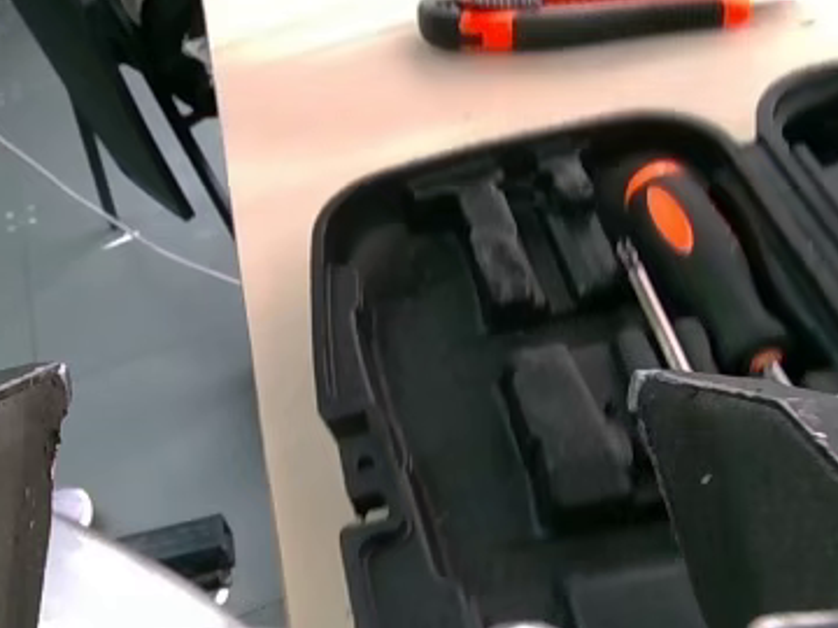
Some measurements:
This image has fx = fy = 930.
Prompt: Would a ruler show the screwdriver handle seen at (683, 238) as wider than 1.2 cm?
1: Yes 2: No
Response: 1: Yes

